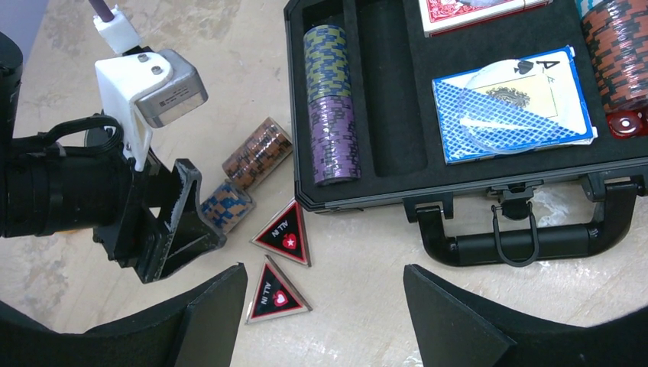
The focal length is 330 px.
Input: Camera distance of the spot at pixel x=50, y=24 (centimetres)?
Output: 54 cm, roughly.
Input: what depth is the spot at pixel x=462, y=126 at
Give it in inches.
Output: Depth: 9 in.
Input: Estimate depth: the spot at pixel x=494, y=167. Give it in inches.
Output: The spot at pixel x=494, y=167 sits about 9 in away.
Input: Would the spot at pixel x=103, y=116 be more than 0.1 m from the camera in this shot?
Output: yes
